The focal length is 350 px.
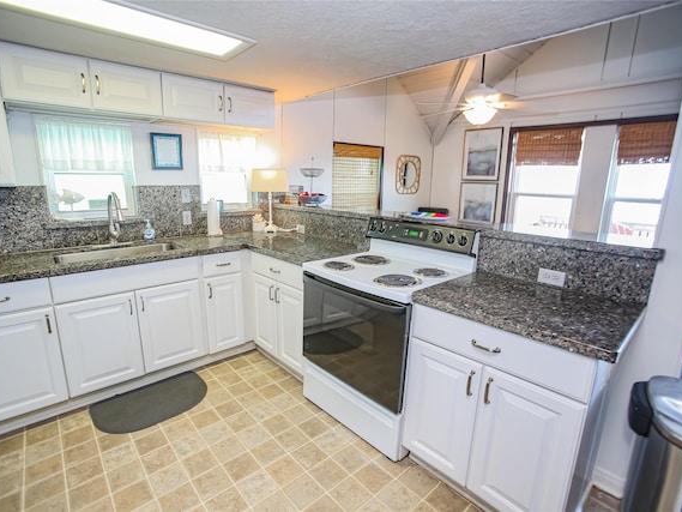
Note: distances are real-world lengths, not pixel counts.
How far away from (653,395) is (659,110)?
161 inches

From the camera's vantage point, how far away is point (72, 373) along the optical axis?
205 cm

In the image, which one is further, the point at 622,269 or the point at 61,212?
the point at 61,212

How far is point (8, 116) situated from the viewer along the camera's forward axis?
2117 mm

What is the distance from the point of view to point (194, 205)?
9.79ft

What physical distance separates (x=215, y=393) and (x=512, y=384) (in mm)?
1852

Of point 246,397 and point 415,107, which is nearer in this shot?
point 246,397

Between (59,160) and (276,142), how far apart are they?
5.73 ft

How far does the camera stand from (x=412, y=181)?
565 centimetres

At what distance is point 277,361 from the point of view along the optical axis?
2.73 metres

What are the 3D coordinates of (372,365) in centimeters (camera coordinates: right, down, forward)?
(16, 56, 181)

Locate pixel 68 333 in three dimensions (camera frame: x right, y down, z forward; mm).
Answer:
(-1575, 451, 2000)

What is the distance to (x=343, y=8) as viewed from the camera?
1.46m

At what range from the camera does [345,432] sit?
2058 mm

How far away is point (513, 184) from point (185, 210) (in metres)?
4.51

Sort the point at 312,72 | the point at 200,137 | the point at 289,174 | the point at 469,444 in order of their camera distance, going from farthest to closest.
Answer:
the point at 289,174 > the point at 200,137 > the point at 312,72 > the point at 469,444

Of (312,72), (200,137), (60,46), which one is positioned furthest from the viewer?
(200,137)

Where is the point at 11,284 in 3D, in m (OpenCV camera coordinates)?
(-1.71, 0.15, 1.78)

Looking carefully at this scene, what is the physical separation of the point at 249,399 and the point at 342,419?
2.11 ft

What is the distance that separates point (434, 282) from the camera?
1.81m

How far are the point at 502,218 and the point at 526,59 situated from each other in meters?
2.15

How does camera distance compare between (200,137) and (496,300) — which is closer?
(496,300)

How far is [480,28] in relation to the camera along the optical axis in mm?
1657
